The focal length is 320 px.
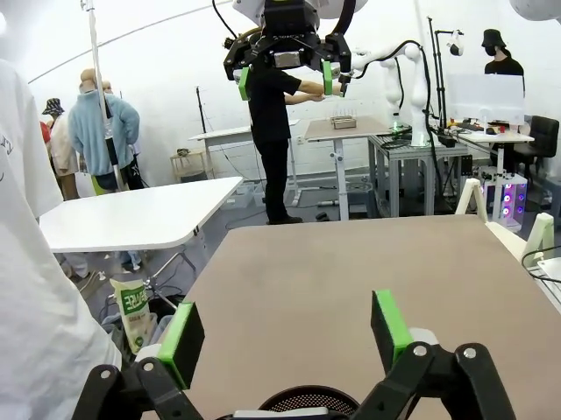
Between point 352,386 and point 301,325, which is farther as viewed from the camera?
point 301,325

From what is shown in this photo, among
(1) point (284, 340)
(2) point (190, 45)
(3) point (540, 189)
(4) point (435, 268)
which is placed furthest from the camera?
(2) point (190, 45)

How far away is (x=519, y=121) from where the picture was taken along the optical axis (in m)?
1.842

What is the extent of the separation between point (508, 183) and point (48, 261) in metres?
2.918

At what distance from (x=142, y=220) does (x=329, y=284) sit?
0.677 meters

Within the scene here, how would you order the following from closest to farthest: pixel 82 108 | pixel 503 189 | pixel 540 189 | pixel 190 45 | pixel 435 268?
pixel 435 268 → pixel 82 108 → pixel 503 189 → pixel 540 189 → pixel 190 45

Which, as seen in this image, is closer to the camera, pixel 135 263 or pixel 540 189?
pixel 135 263

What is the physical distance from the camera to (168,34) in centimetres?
373.4

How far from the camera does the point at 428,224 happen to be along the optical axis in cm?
66.0

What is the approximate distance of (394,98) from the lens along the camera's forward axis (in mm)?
2653

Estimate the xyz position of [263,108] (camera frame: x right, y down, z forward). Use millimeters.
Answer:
(-142, -788, 2209)

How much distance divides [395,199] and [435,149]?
0.464 m

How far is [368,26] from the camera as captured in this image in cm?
337.9

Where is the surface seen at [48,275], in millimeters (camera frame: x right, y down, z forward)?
(-343, 84, 371)

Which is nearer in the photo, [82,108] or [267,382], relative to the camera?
[267,382]

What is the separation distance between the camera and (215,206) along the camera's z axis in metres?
0.976

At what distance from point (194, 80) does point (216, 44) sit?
58.6 cm

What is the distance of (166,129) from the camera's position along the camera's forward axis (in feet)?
13.992

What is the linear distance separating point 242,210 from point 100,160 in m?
1.807

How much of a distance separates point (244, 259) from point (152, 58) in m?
4.395

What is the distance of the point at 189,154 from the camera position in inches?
153.61

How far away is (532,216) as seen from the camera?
2.530m

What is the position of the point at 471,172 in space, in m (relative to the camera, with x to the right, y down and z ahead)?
(1.449, -0.346, 2.140)
